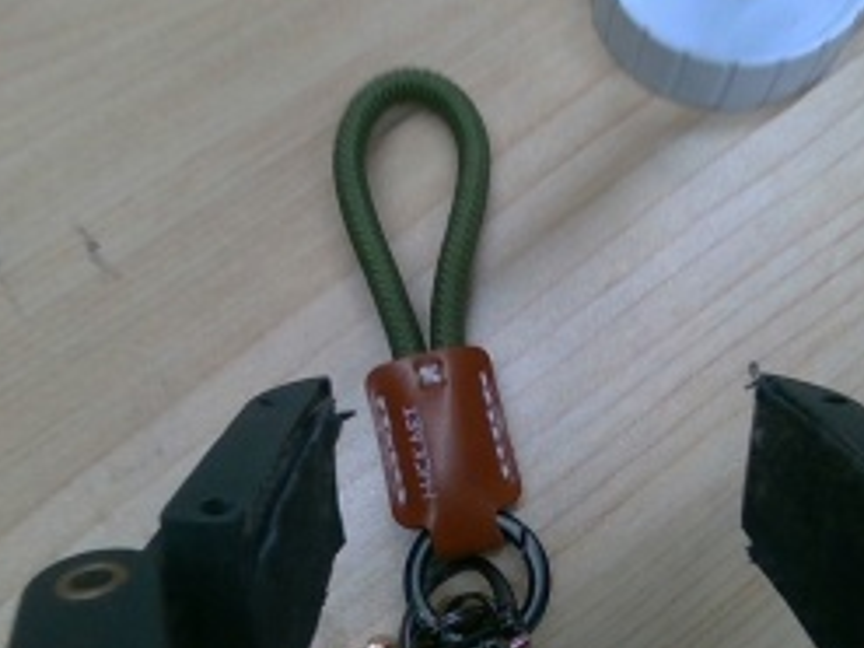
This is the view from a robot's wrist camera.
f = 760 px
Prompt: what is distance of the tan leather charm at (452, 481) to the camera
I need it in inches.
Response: 5.6

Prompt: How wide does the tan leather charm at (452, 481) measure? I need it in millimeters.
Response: 24

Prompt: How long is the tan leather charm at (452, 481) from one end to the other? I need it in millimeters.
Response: 39

